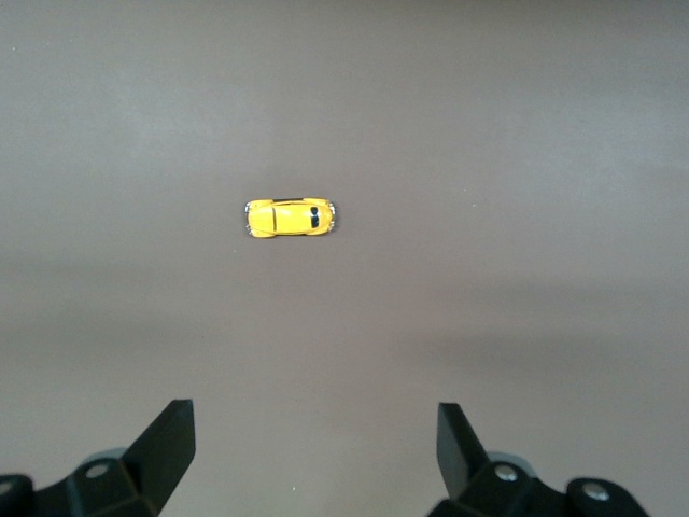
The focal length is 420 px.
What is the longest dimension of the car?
109 mm

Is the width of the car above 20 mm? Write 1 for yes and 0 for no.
1

